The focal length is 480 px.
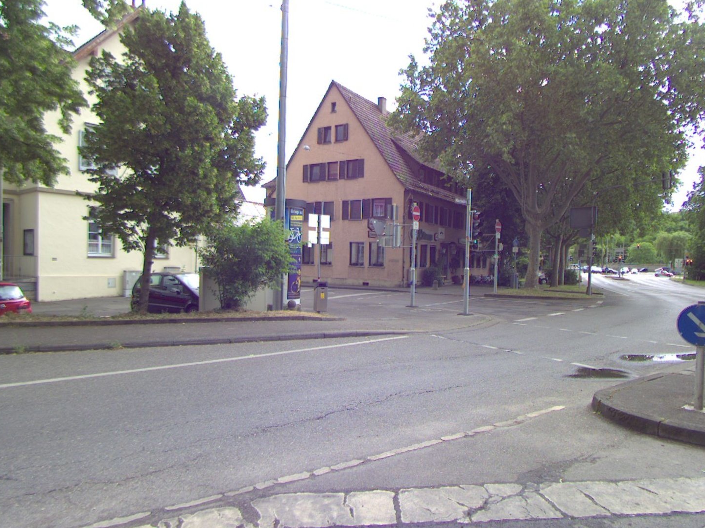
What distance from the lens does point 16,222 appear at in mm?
21818

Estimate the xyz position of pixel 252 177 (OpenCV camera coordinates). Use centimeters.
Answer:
(-241, -201, 1161)

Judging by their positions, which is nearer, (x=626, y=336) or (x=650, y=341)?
(x=650, y=341)

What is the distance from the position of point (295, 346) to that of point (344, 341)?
3.51 ft

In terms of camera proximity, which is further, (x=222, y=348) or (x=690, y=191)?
(x=690, y=191)

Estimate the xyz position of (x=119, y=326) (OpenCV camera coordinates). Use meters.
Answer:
(-4.47, 1.16, 9.21)

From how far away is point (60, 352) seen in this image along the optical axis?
7.22m

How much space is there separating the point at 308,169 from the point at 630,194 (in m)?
26.5

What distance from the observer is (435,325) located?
1187 cm

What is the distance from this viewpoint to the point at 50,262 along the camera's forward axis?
20.7 metres

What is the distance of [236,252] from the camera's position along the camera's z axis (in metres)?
12.0

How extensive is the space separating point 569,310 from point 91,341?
15.6 m

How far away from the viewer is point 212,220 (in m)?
11.5

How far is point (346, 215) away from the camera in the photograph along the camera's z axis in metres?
34.7

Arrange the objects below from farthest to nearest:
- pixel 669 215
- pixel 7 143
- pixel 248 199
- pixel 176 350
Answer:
pixel 669 215 > pixel 248 199 > pixel 7 143 > pixel 176 350

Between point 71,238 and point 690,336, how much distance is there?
22878 mm

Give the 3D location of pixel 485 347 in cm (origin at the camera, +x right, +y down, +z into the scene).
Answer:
(251, 153, 908)

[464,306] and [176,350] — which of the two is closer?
[176,350]

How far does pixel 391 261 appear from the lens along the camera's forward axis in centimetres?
3270

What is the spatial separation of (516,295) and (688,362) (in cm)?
1769

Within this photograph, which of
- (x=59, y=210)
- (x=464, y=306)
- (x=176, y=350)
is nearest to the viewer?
(x=176, y=350)

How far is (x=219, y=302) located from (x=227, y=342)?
370 cm

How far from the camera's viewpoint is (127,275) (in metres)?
22.8
